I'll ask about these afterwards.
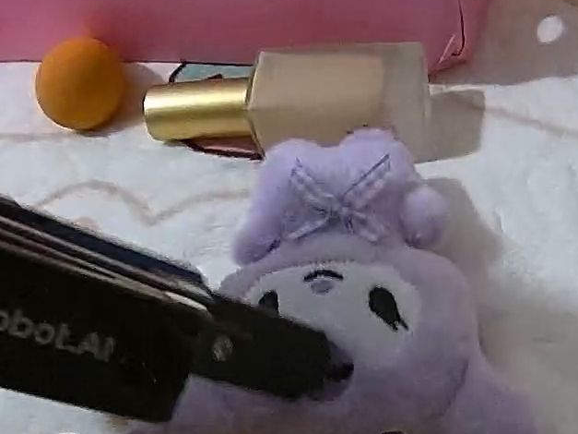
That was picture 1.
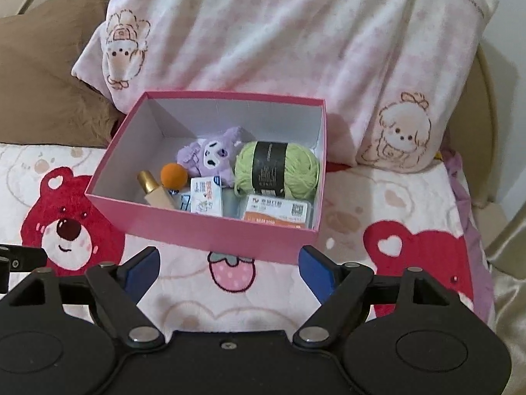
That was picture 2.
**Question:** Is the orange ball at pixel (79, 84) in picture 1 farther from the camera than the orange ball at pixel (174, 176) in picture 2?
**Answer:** Nope.

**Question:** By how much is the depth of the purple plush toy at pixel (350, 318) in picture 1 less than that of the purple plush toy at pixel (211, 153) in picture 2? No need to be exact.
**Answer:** 269 mm.

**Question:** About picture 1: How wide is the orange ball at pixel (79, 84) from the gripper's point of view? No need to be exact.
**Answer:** 43 mm.

